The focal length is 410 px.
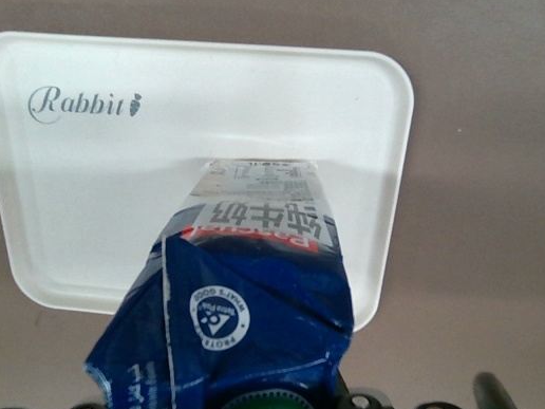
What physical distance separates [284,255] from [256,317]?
0.024 m

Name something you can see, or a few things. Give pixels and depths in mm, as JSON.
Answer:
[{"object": "blue-and-white milk", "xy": [247, 299], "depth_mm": 111}, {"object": "tray", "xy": [87, 204], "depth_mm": 321}]

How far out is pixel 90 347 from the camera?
373 millimetres

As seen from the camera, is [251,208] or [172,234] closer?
[172,234]

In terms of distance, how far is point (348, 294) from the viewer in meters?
0.121

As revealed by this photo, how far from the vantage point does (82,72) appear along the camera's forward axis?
28.7cm

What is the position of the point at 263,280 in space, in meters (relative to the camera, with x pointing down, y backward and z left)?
(0.022, -0.117, 0.003)

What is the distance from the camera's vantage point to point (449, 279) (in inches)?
12.78

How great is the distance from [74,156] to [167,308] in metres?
0.245

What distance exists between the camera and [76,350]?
37.5cm

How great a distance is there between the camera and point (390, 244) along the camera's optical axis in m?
0.319

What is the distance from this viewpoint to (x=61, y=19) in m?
0.281

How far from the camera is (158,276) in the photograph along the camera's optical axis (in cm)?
11.4

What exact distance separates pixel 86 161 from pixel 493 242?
31.7 cm

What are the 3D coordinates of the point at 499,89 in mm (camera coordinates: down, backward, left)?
(-77, -276, -152)

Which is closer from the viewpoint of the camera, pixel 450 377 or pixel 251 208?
pixel 251 208

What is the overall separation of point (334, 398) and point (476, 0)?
260 millimetres

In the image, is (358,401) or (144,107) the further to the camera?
(144,107)
